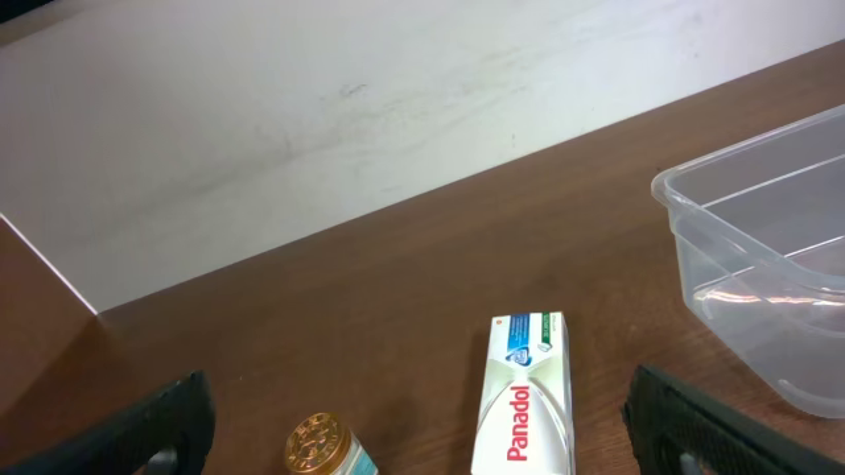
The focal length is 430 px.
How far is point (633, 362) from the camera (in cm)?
27.8
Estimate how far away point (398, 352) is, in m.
0.36
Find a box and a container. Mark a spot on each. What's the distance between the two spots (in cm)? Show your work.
Box: at (523, 434), depth: about 23.3 cm
Container: at (324, 450), depth: about 22.9 cm
Offset across the image: about 10.8 cm
Depth offset = 23.3 - 22.9 = 0.4 cm
Straight-line distance = sqrt(offset across the image^2 + depth offset^2) = sqrt(10.8^2 + 0.4^2) = 10.8 cm
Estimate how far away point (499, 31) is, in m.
0.55
